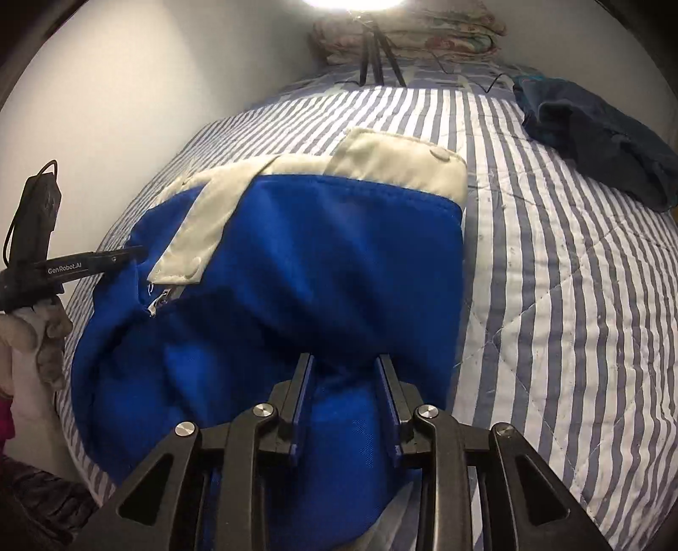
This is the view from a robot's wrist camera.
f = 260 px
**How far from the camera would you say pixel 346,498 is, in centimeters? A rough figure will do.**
I'd estimate 8cm.

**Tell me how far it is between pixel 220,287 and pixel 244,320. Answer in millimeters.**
Around 24mm.

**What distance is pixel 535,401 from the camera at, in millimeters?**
It's roughly 103mm from the lens.

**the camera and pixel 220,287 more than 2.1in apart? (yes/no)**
Yes

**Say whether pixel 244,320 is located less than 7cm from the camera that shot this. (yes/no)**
No

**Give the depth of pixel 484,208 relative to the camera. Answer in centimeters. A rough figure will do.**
I'd estimate 17cm.

